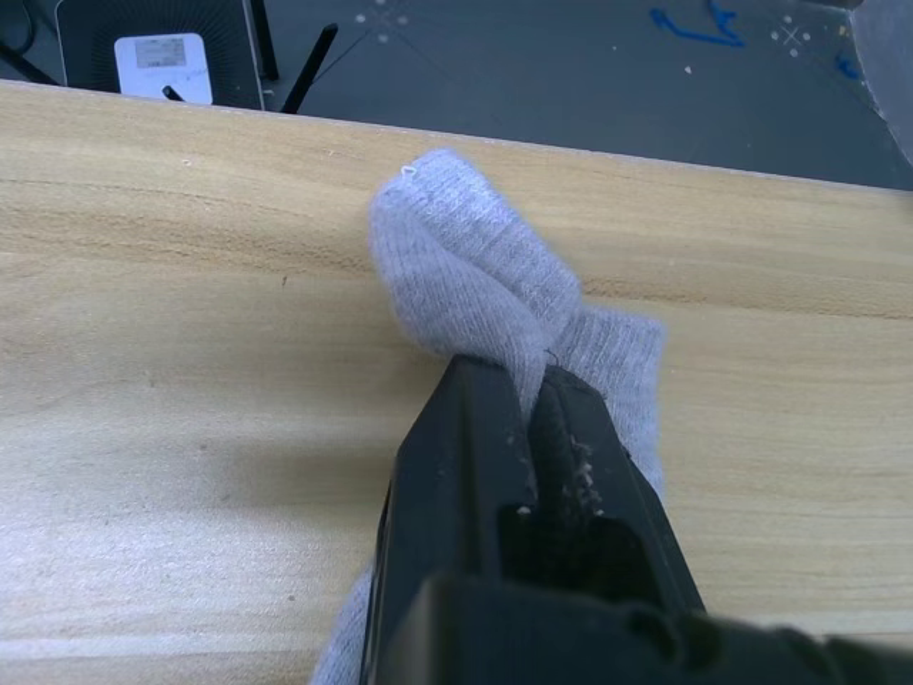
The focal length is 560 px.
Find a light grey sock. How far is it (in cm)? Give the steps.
Location: (442, 193)
Opposite edges: (408, 167), (576, 309)
Size in the image = √((576 - 408)² + (309 - 167)²) = 220 px
Physical size ≈ 4.3 cm
Depth = focal length · physical size / size in the image = 560 · 4.3 / 220 = 10.9 cm
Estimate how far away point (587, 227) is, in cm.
12.8
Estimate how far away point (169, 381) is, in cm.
10.3
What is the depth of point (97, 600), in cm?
9.1
